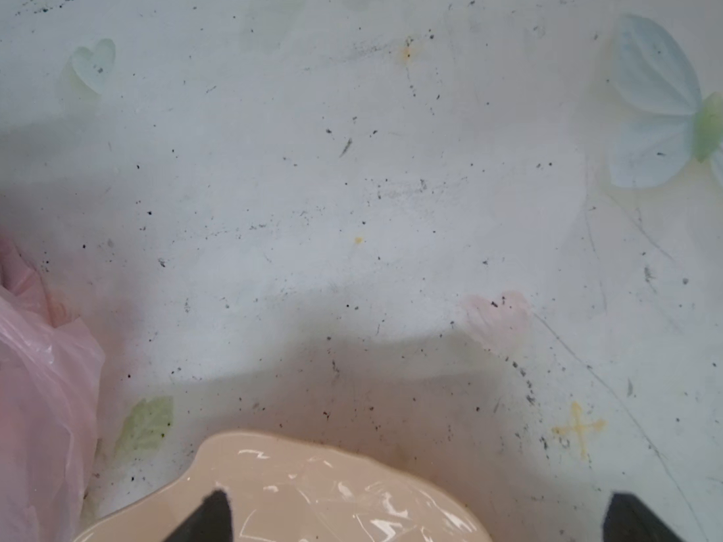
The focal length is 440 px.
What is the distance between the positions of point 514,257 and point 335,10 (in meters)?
0.17

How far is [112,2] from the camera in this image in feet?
1.02

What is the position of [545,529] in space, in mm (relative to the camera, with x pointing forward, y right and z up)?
(219, 96, -125)

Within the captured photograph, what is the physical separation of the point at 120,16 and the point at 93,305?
0.18m

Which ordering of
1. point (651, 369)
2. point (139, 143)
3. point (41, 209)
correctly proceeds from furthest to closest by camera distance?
point (41, 209) > point (139, 143) > point (651, 369)

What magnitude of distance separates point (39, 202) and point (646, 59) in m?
0.38

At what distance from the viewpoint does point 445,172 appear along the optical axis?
0.786ft

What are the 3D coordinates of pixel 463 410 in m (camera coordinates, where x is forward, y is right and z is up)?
(0.234, 0.056, -0.071)

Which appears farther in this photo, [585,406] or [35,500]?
[35,500]

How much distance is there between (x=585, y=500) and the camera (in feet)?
0.70

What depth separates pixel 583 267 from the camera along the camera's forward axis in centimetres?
21.6

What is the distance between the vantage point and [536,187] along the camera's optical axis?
0.22 m

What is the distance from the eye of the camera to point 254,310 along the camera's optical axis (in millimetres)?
274

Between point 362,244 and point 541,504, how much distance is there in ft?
0.53

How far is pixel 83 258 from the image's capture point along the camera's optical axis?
31.2cm

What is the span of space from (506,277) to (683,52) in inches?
5.46

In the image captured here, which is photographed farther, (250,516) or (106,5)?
(106,5)

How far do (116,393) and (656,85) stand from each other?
35.4 centimetres

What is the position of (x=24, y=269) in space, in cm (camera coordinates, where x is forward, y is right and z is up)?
(32.2, -21.6, 0.2)

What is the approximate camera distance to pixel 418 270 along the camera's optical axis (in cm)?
24.3

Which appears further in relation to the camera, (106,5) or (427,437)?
(106,5)

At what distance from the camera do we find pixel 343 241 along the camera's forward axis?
0.26 meters

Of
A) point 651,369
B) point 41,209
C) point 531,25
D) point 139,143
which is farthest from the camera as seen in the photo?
point 41,209
